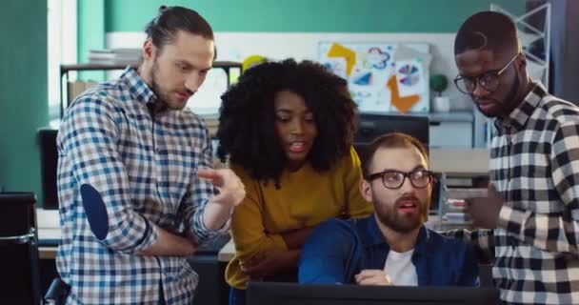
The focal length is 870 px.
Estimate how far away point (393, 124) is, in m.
4.188
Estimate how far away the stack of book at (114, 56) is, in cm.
506.2
